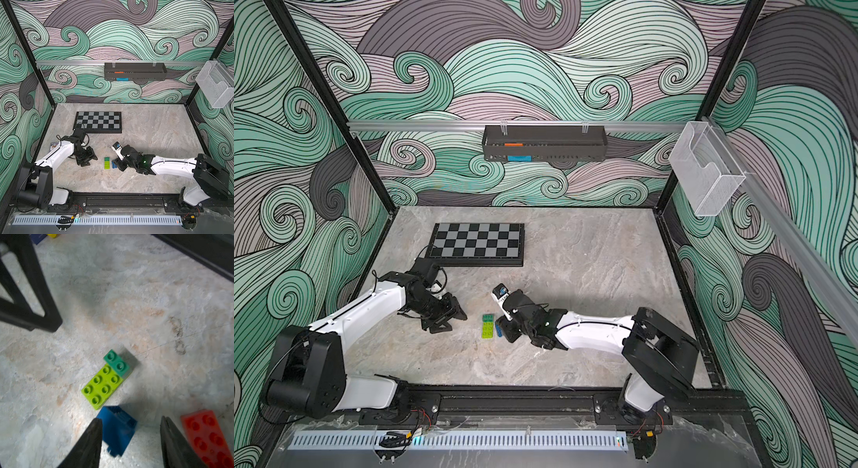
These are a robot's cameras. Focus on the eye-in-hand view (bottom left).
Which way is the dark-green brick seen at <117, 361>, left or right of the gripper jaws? left
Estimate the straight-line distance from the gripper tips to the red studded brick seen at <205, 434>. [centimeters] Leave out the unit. 9
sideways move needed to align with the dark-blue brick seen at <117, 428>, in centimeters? 1 left
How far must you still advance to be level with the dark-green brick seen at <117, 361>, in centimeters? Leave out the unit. 7
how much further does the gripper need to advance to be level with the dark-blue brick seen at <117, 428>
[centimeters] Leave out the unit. 1
